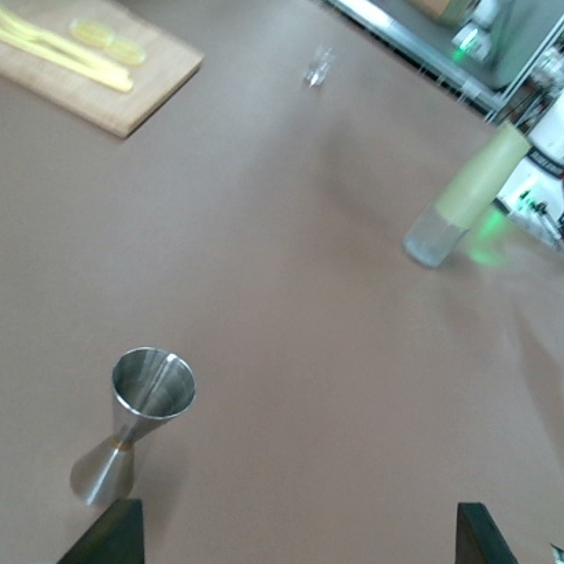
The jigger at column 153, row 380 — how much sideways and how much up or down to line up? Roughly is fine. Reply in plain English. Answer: The move is 97 millimeters to the left and 9 millimeters up.
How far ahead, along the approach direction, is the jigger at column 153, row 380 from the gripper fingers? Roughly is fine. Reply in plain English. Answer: 148 millimeters ahead.
